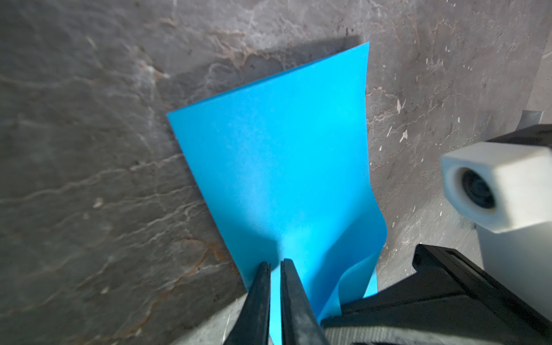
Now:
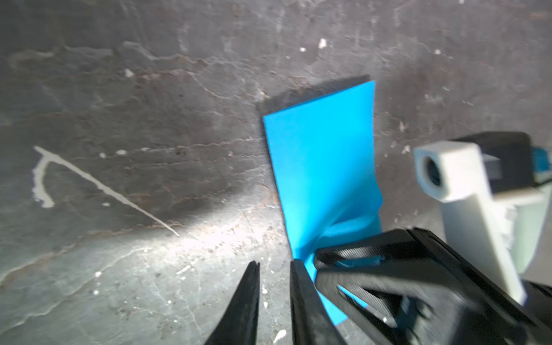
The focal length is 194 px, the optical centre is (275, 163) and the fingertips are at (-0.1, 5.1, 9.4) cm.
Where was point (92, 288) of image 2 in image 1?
out of view
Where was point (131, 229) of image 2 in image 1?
out of view
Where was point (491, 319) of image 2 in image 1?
out of view
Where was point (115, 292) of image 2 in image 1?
out of view
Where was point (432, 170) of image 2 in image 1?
[473, 185]
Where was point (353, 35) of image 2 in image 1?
out of view
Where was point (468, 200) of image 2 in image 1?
[537, 227]
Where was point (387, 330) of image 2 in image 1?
out of view
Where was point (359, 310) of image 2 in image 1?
out of view
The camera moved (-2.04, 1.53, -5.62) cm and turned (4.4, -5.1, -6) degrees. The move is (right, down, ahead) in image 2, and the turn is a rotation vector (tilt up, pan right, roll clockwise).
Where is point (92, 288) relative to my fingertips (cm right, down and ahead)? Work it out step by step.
Same point in image 1: out of view, so can't triangulate
Depth by eye ≈ 9.8 cm
Right of the camera ≈ -9.3 cm
Down from the camera ≈ 6.0 cm
Offset = (right, down, depth) - fingertips = (-9.3, 6.0, 9.8) - (-0.1, 5.1, 9.4) = (-9.2, 0.9, 0.4) cm
Between the fingers? no
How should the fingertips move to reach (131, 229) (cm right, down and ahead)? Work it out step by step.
Same point in image 1: out of view, so can't triangulate
Depth by eye ≈ 10.0 cm
Right of the camera ≈ -7.5 cm
Down from the camera ≈ 3.2 cm
Offset = (right, down, depth) - fingertips = (-7.5, 3.2, 10.0) - (-0.1, 5.1, 9.4) = (-7.4, -1.9, 0.6) cm
Between the fingers? no
